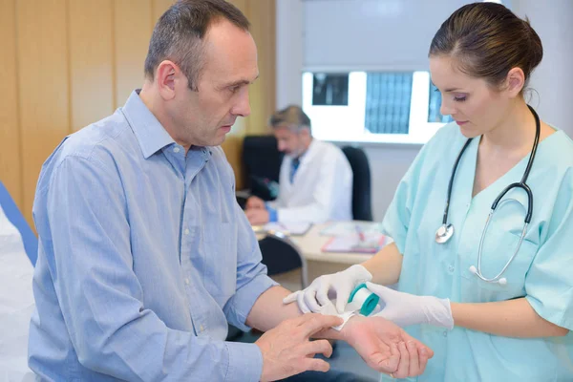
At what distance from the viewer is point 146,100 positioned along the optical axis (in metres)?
1.32

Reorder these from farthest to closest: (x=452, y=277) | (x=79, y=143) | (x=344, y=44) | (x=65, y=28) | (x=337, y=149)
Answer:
(x=344, y=44) → (x=337, y=149) → (x=65, y=28) → (x=452, y=277) → (x=79, y=143)

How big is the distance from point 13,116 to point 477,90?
1.92 m

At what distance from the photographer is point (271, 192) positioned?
4355 millimetres

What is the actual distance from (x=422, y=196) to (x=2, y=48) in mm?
1802

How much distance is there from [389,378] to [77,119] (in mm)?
1974

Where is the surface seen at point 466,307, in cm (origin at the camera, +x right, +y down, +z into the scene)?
(43, 27, 135)

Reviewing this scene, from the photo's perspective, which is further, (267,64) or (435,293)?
(267,64)

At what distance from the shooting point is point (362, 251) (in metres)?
2.68

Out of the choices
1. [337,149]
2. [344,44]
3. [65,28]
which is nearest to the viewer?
[65,28]

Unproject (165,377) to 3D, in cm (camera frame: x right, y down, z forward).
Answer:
(-24, 37, 113)

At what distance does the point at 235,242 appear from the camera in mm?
1460

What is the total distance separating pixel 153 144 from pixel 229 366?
50 centimetres

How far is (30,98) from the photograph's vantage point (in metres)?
2.48

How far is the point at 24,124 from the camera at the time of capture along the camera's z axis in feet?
8.08

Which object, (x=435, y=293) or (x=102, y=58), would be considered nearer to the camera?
(x=435, y=293)

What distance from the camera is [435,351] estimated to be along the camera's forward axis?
1481 millimetres

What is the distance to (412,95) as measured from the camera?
4.88m

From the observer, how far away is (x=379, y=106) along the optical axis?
499 cm

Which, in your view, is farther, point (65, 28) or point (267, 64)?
point (267, 64)

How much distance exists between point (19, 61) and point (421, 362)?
2033 mm

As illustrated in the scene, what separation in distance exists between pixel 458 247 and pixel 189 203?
666 millimetres

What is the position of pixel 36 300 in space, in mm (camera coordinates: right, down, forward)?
(-527, 231, 1209)
